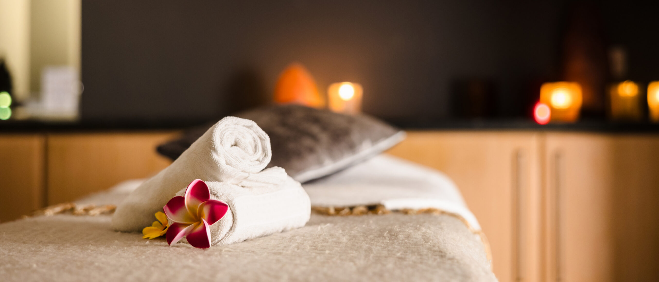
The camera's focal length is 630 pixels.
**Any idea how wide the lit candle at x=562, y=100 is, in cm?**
10cm.

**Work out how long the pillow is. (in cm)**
44cm.

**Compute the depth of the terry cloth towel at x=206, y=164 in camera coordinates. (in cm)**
77cm.

